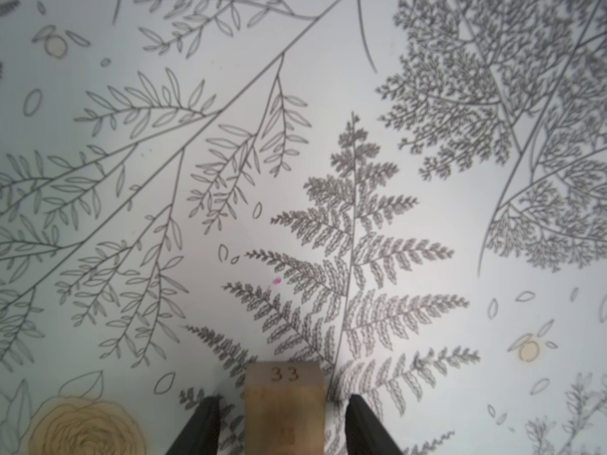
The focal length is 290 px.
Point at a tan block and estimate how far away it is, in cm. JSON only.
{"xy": [285, 435], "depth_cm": 8.6}
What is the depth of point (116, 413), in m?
0.096
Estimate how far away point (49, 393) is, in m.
0.094
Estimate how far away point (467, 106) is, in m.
0.090
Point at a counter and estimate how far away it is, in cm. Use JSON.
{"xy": [43, 303], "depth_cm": 9.0}
